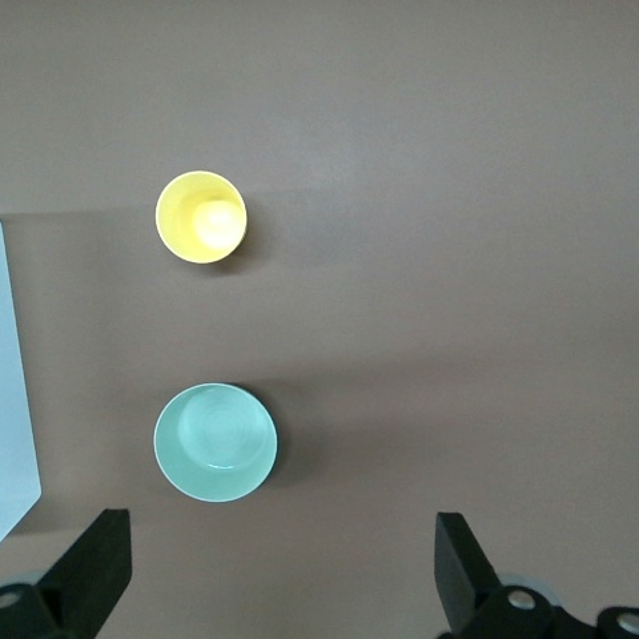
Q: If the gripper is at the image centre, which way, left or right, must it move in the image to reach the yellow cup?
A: left
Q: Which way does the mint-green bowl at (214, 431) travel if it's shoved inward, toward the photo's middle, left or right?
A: right
